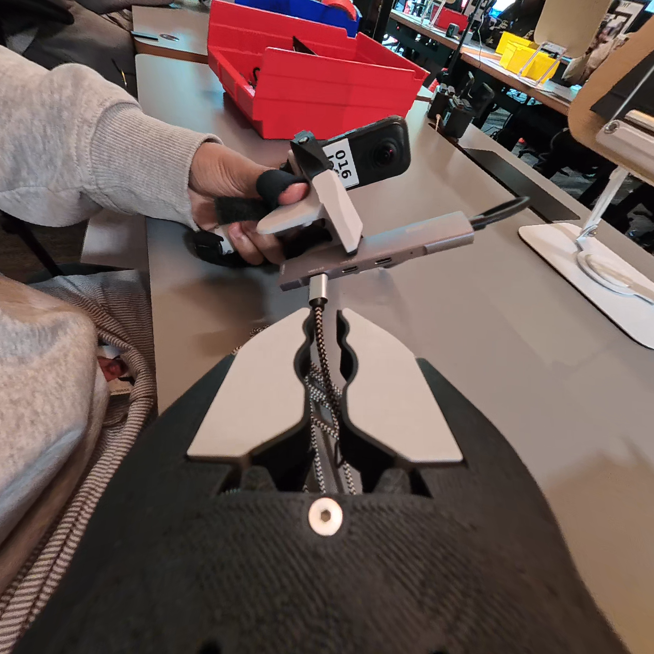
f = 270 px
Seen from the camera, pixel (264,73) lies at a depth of 338 mm.
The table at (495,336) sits 273 mm from the camera.
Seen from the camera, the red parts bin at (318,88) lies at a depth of 379 mm.
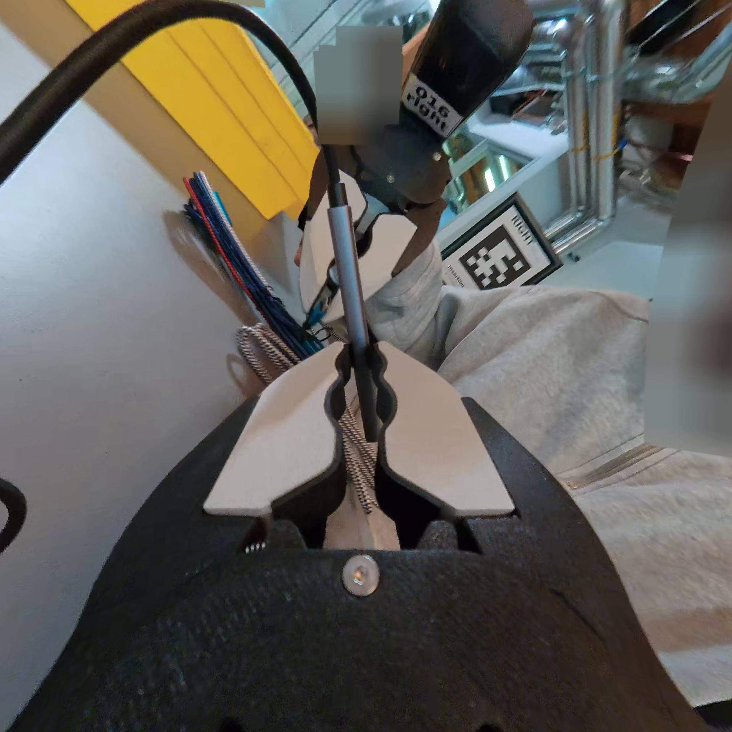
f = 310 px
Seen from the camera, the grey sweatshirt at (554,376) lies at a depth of 336 mm.
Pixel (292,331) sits 229 mm from the camera.
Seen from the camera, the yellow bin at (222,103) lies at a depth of 302 mm.
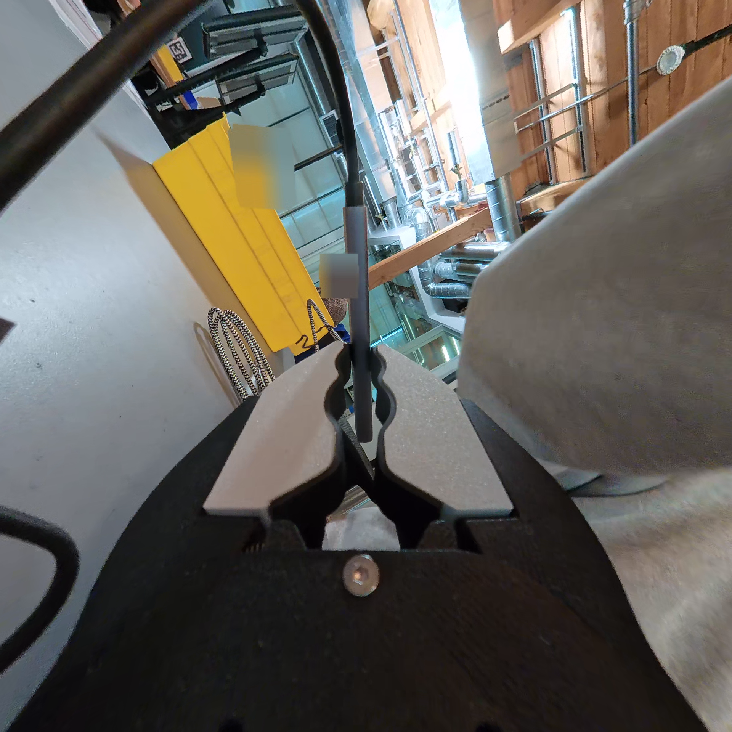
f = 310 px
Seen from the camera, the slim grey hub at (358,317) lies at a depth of 126 mm.
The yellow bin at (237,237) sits 395 mm from the camera.
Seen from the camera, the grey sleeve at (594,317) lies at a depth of 95 mm.
